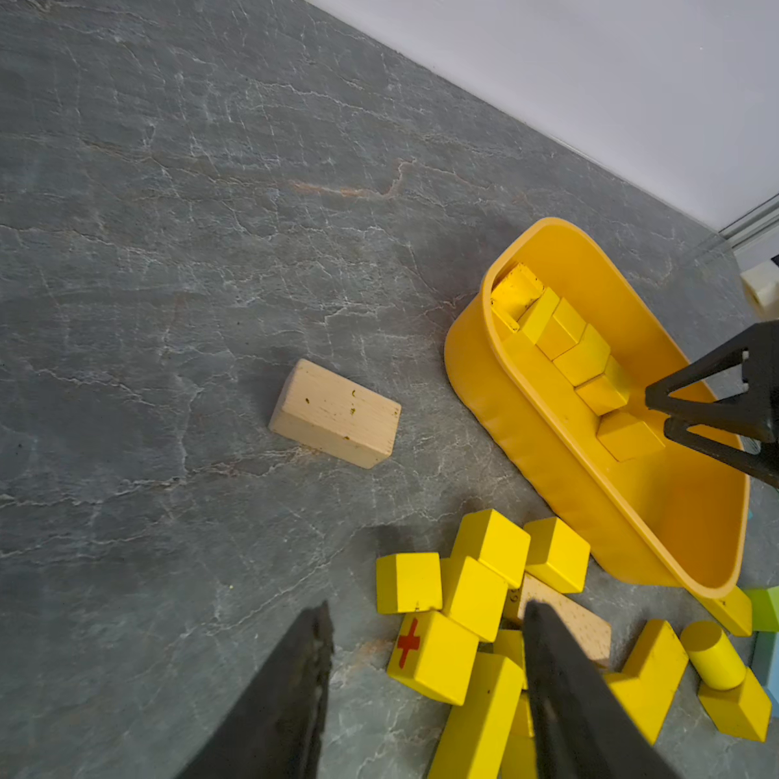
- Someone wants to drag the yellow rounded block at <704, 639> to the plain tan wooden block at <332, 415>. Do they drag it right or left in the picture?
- left
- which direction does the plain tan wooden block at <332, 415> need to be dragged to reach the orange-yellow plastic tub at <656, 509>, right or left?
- right
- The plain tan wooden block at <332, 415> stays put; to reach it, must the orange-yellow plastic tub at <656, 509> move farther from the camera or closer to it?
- closer
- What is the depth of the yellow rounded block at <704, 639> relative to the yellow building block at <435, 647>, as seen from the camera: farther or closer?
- farther
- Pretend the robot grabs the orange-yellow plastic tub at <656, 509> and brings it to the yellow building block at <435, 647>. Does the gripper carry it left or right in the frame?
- left
